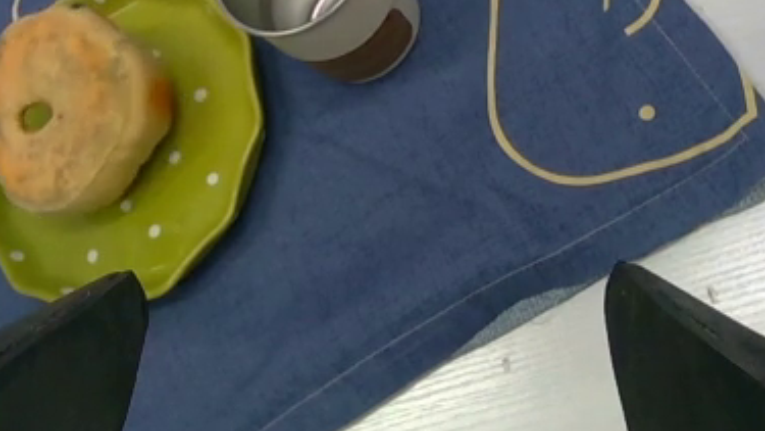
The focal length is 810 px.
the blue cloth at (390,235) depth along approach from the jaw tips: 144 millimetres
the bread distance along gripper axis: 232 millimetres
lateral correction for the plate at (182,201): Left 110 millimetres
